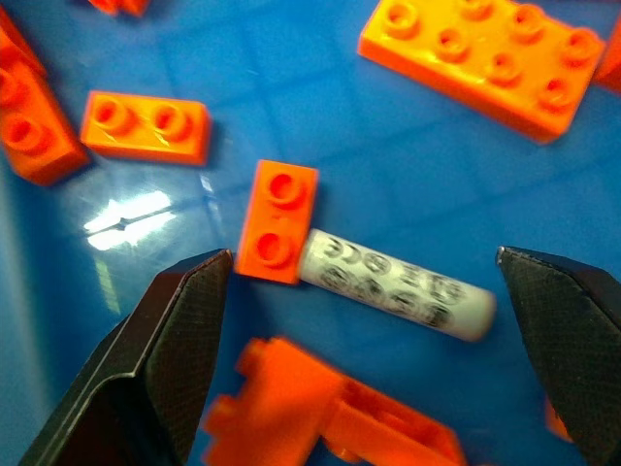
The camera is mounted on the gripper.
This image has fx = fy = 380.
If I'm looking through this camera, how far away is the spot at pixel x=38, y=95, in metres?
The depth is 0.103 metres.
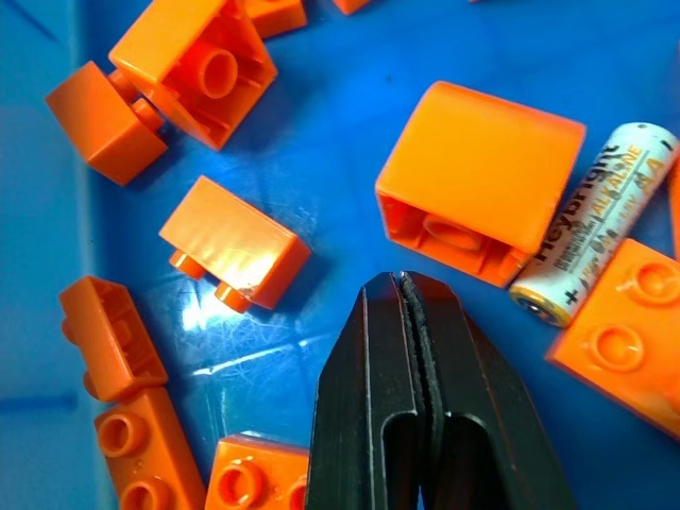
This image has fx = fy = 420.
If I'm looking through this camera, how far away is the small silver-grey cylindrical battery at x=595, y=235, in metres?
The depth is 0.095 metres.
